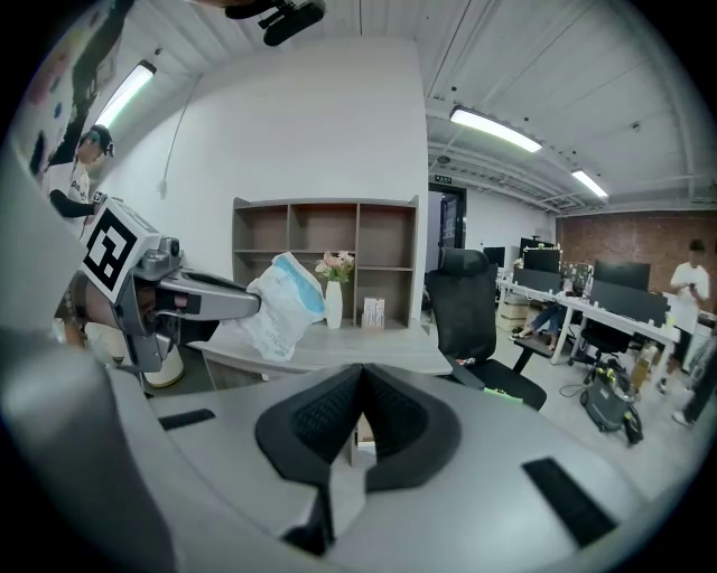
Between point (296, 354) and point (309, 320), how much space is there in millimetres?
403

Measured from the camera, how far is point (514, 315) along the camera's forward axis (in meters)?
2.152

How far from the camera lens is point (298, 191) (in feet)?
2.532

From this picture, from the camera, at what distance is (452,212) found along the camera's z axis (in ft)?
11.733

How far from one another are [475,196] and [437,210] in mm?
989

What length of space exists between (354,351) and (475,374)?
0.755 m

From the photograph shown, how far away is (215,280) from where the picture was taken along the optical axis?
6.52 inches

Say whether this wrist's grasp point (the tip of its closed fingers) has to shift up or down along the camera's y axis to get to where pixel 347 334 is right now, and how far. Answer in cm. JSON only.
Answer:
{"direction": "down", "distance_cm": 15.5}

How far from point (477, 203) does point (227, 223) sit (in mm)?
4266

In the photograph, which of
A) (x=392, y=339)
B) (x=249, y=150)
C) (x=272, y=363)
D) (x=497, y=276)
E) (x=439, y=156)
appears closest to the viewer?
(x=272, y=363)

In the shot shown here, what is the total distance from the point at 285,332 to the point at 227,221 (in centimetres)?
101.5

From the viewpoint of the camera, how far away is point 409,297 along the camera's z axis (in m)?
0.761

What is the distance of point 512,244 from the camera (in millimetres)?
3108

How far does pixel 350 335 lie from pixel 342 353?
13.2cm

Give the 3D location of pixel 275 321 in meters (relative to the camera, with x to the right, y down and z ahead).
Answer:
(-0.103, 0.044, 0.183)

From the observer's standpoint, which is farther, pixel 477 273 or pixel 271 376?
pixel 477 273

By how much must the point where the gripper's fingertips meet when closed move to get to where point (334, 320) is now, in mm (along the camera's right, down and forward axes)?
(-117, 108, 621)

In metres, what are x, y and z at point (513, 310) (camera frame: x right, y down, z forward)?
(2.408, 0.421, 2.146)

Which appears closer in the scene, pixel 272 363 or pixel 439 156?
pixel 272 363

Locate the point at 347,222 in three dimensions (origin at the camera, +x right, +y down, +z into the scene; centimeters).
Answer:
(-7.2, -30.6, 80.1)

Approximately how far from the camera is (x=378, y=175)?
2.480 ft

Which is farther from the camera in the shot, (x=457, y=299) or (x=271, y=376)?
(x=457, y=299)

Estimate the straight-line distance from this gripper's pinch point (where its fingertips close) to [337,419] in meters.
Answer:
0.038

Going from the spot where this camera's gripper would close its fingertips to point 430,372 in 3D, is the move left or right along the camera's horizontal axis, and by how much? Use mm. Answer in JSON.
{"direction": "right", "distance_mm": 208}

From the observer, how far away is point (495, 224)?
3085mm

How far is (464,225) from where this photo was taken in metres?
3.181

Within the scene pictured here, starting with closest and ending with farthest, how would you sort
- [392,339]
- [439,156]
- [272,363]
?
[272,363] < [392,339] < [439,156]
